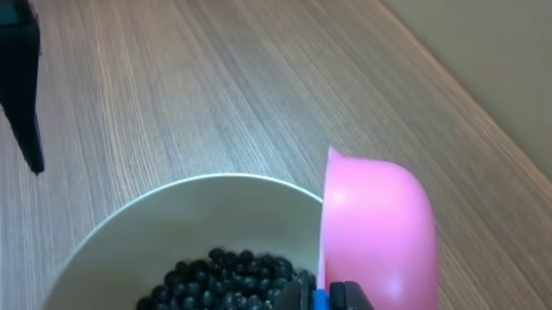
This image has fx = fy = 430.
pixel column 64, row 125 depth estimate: 42.3 cm
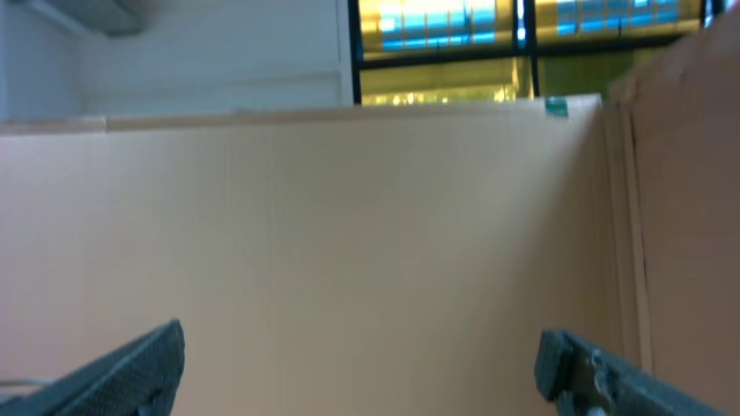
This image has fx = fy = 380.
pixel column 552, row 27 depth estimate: 279.0 cm
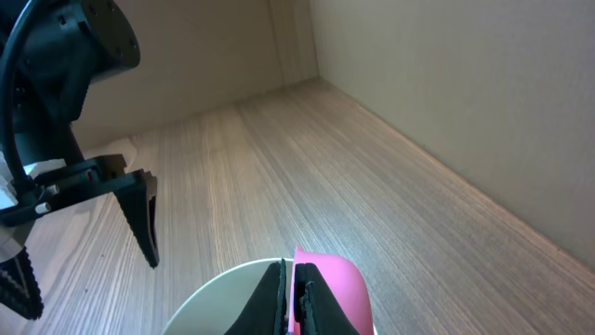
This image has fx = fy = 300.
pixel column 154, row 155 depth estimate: 70.7 cm
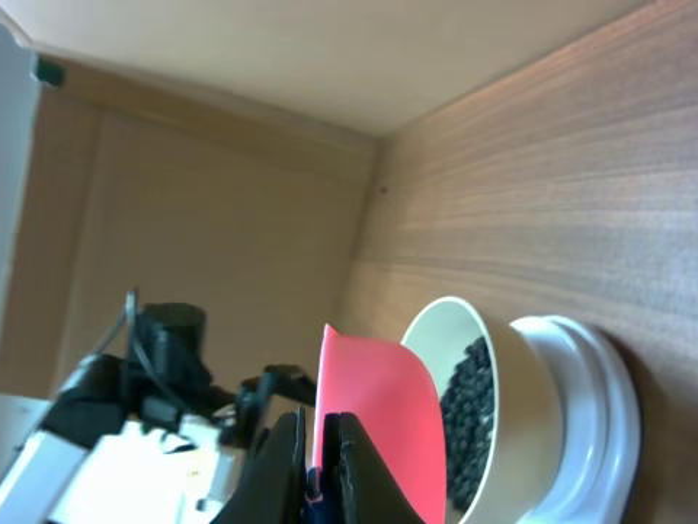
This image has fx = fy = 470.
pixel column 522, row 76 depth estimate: 53.0 cm
